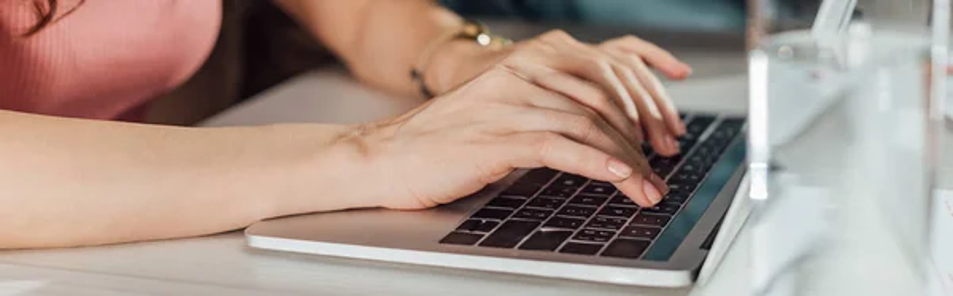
Quick one: depth of the keyboard key at (510, 234)? I need it in cm. approximately 102.3 centimetres
Estimate the distance between the camera and the laptop at (550, 223). I need it in cm. approximately 103.9 centimetres
Measure the laptop at (550, 223) to the laptop keyboard at (596, 204), straight line. I need it in cm. approximately 4.2 centimetres
distance camera the spot at (407, 145)
I need it in cm. approximately 107.8 centimetres
From the camera, how far is the laptop keyboard at (596, 204)? I need it in cm. approximately 107.2 centimetres
